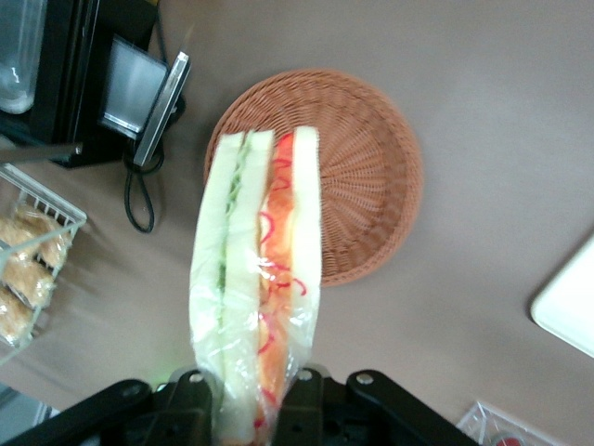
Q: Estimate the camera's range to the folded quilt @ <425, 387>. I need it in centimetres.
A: not in this picture
